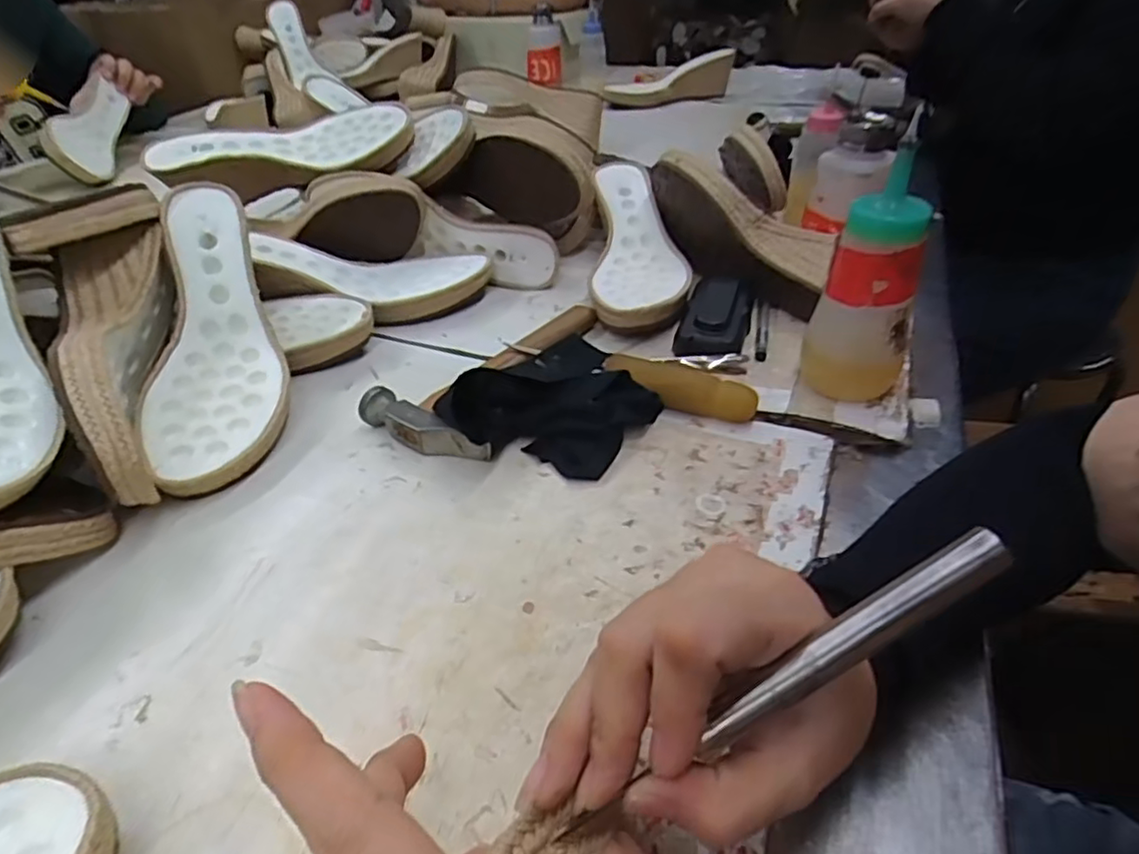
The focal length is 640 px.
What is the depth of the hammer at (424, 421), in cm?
47.2
